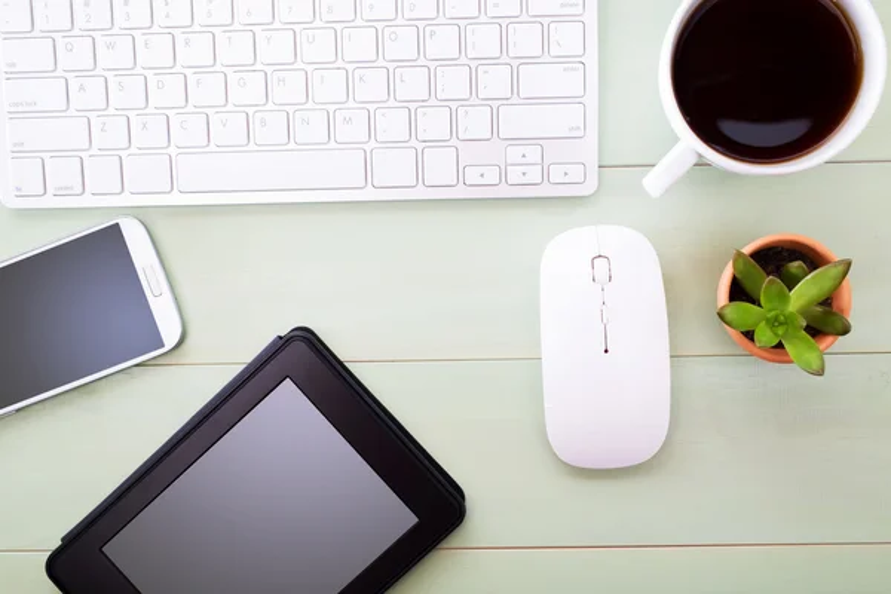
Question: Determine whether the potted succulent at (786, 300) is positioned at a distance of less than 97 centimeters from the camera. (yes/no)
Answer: yes

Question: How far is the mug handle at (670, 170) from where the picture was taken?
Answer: 49.4 centimeters

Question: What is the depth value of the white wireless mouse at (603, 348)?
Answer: 51.7 centimeters

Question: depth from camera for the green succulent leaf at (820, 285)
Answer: 48.5 centimeters

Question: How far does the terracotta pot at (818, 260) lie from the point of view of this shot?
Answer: 52.1 centimeters

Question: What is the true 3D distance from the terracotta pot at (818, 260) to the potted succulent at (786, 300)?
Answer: 4.6 centimeters

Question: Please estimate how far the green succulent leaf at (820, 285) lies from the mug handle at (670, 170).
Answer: 8.1 centimeters

